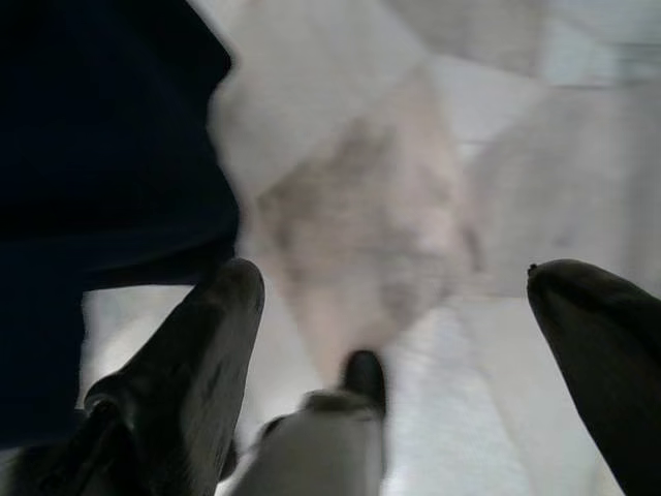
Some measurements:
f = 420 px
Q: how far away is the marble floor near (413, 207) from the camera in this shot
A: 62.0 centimeters.
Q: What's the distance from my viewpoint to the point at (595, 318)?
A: 7.5 centimeters.
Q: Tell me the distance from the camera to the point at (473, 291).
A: 59.2 centimeters.
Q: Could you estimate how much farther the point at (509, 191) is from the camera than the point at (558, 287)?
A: 51.3 centimeters.
